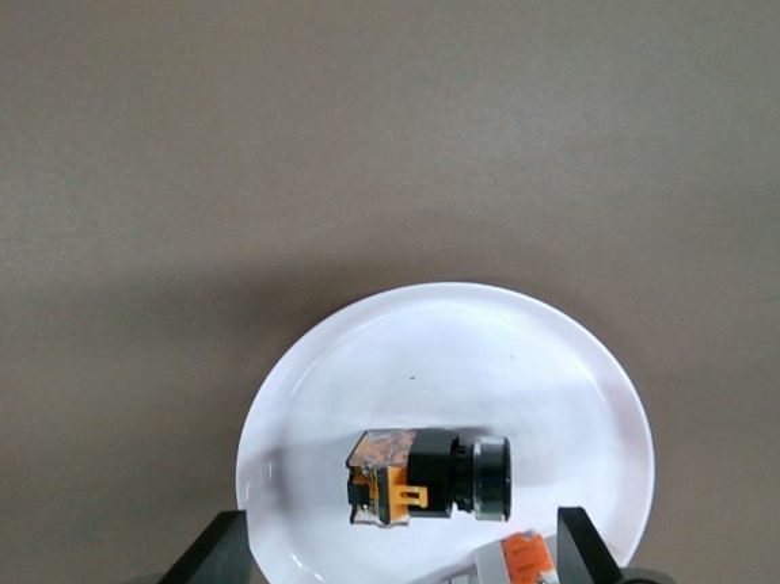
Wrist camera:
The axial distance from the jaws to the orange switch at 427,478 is 0.05 m.
